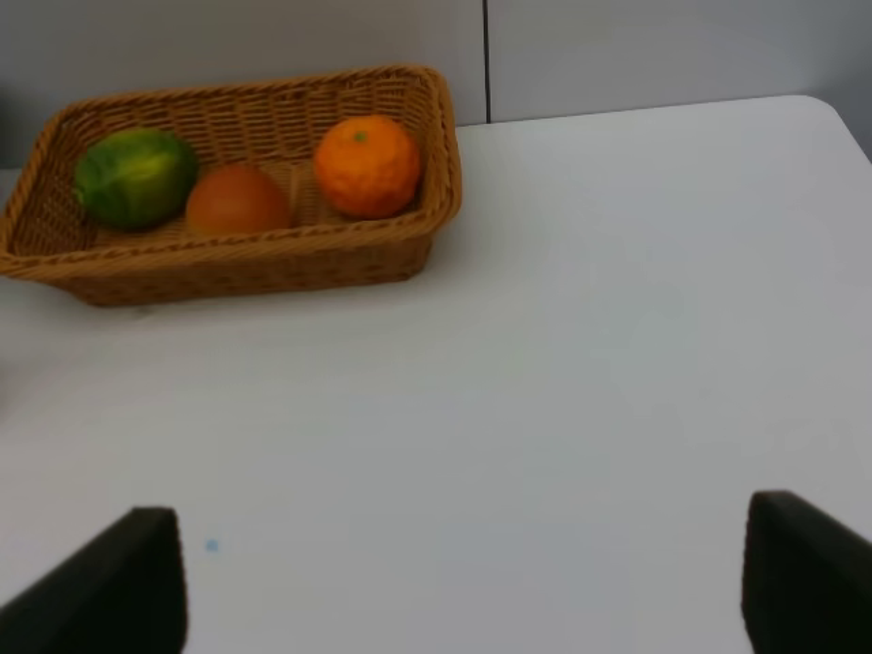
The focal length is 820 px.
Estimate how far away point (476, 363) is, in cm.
51.5
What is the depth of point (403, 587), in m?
0.411
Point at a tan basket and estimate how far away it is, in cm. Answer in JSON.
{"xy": [267, 126], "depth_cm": 65.8}
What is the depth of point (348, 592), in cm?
41.2
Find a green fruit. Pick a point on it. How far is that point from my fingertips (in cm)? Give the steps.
Where the fingertips would meet: at (465, 543), depth ≈ 12.0 cm
Green fruit: at (138, 176), depth ≈ 57.0 cm
Ahead = object depth − fingertip depth = 57.0 − 12.0 = 45.0 cm
Right of the fingertips ≈ -20.8 cm
Down from the fingertips ≈ -13.9 cm
Straight-line distance = √(ahead² + right² + down²) = √(45.0² + (-20.8)² + (-13.9)²) = 51.5 cm
